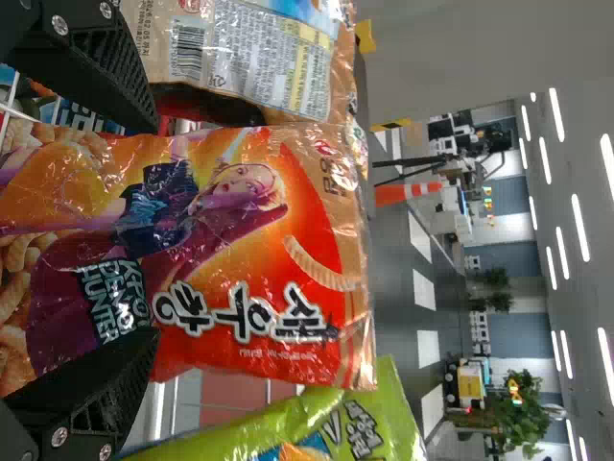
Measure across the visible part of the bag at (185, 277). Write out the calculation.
Actual span ≈ 13.4 cm
Opposite edges: (182, 136), (187, 369)
Span in the image = √((187 - 182)² + (369 - 136)²) = 233 px
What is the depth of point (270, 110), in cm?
25.1
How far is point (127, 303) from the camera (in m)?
0.189
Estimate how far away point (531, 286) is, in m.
6.101
